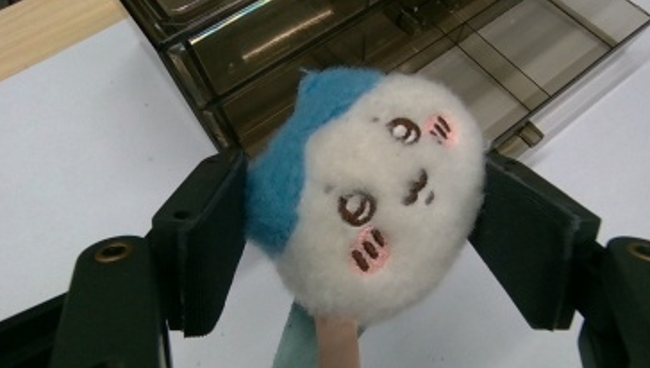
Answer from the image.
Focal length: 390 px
Input: Checking: how far is the spot at pixel (x=404, y=159) from my camera right now (centimeters)?
Output: 8.0 centimetres
Input: Give me the direct distance from the spot at pixel (x=404, y=113) to the spot at pixel (x=149, y=40). Measure in centimeters.
Output: 8.0 centimetres
Input: what's the real distance the spot at pixel (x=91, y=36) to the spot at pixel (x=193, y=143)
Measure in centimeters.
Output: 14.1 centimetres
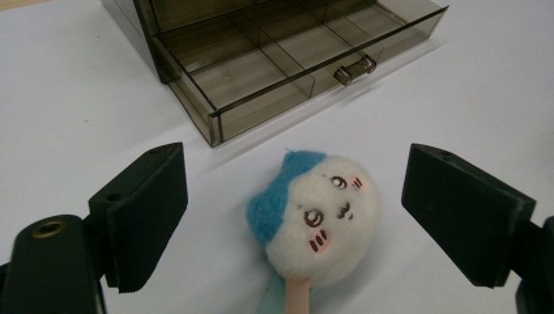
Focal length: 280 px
Input: Checking: how far is the spot at pixel (x=524, y=268) from my camera right now (centimeters)?
Output: 6.0 centimetres
Input: Give me the direct distance from the spot at pixel (x=439, y=152) to the spot at pixel (x=143, y=234). Measure in centimeters.
Output: 8.7 centimetres
Input: what's the real distance the spot at pixel (x=531, y=204) to the spot at pixel (x=107, y=255)
Measure in centimeters.
Output: 9.6 centimetres
